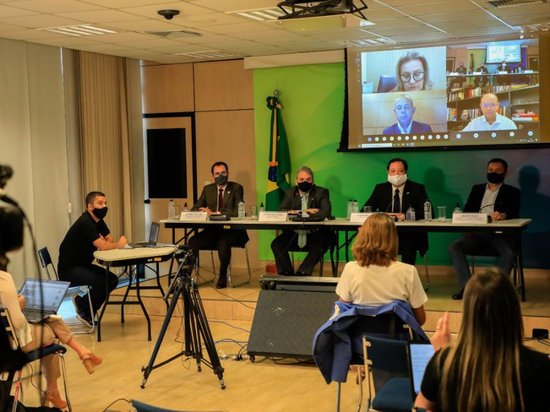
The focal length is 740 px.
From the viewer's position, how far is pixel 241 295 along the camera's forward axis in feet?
24.7

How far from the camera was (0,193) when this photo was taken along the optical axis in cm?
152

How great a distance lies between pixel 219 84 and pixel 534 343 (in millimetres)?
5345

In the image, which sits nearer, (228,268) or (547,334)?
(547,334)

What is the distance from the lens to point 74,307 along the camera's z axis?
7.38 m

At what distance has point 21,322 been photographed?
442 cm

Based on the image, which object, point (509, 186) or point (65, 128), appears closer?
point (509, 186)

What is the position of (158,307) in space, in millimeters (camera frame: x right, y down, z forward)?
(-1187, 1037, 7529)

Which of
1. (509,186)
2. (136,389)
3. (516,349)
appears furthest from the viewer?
(509,186)

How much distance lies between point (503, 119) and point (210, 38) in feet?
10.9

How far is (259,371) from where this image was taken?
5558 millimetres

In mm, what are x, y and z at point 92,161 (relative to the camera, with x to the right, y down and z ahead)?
(-2242, -545, 9075)

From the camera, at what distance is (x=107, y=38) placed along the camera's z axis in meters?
7.75

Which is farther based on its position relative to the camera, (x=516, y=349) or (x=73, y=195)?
(x=73, y=195)

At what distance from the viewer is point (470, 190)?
851 centimetres

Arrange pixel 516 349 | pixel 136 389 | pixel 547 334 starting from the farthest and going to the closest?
pixel 547 334 → pixel 136 389 → pixel 516 349

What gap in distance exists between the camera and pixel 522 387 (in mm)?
2296

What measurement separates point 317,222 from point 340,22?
6.74ft

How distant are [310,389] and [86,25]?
4.11m

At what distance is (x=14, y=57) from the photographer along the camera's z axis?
26.3ft

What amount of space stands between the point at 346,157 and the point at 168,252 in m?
3.24

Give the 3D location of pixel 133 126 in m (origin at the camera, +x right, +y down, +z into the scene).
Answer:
(-1.88, -1.06, 9.85)

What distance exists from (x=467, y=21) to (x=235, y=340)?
12.4 feet
